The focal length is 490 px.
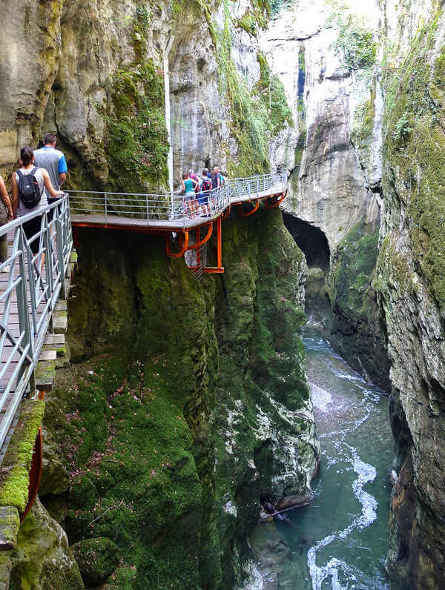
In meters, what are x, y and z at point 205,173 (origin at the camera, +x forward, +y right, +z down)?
(17.50, -0.60, -4.36)

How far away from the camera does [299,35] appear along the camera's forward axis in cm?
4172

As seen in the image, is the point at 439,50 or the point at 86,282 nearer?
the point at 86,282

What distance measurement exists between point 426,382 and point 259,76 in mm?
21110

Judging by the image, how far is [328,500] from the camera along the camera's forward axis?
2106 cm

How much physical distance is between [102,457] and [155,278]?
14.7ft

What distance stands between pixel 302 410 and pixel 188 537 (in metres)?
12.1

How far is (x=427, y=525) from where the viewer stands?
49.1ft

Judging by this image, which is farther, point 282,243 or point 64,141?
point 282,243

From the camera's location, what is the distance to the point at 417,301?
15047 mm

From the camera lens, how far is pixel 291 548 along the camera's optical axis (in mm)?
18375

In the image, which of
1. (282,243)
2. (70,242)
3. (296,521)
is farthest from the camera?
(282,243)

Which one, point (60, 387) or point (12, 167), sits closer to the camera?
point (12, 167)

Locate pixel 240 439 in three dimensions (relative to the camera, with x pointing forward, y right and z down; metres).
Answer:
(16.64, 0.62, 4.91)

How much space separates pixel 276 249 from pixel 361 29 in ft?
77.9

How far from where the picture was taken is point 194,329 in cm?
1257

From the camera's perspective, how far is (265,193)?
843 inches

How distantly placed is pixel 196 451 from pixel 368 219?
3145cm

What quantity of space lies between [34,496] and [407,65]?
20.0 m

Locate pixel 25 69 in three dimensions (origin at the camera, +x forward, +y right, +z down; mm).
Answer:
(8164, -3285, -3768)

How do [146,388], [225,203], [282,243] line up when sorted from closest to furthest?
[146,388], [225,203], [282,243]

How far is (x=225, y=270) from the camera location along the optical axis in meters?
19.0

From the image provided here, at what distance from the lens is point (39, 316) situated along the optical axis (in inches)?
196
